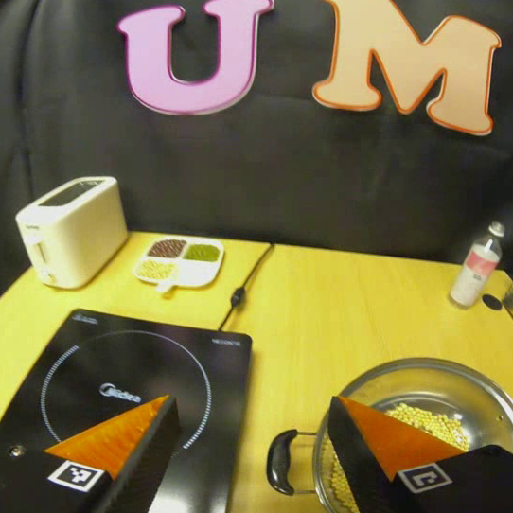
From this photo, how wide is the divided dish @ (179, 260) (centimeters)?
16cm.
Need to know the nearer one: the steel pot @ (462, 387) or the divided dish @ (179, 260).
The steel pot.
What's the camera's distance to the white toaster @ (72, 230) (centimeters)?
43cm.
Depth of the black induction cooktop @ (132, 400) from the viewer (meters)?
0.27m.
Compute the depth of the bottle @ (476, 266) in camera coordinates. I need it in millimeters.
411mm.
